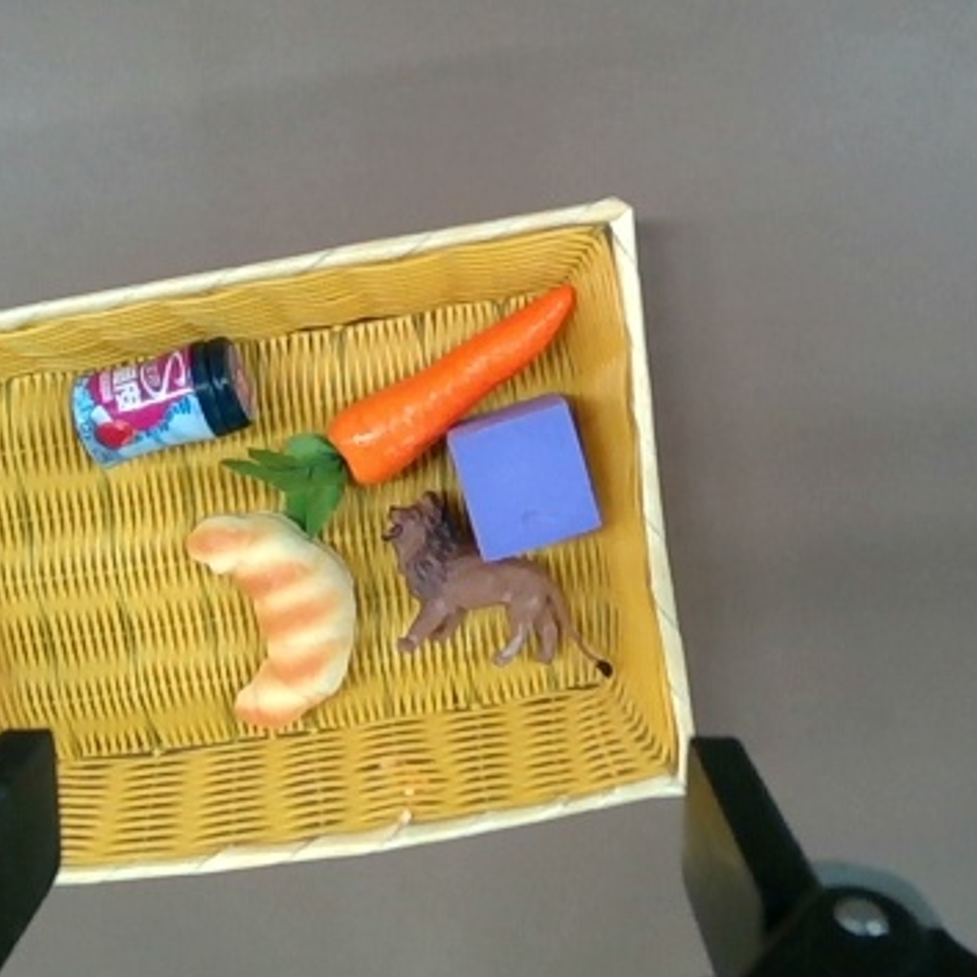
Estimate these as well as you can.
Of the two ends of the x-interval covering the striped croissant toy and the purple block at (517, 456), which, left or right, is set by the striped croissant toy?
Left.
Reading this photo left to right like a line of text, which comes first, the purple block at (517, 456) or the striped croissant toy?
The striped croissant toy.
Where should a highlight box go to cover the yellow basket at (40, 600), right or left?
Left.
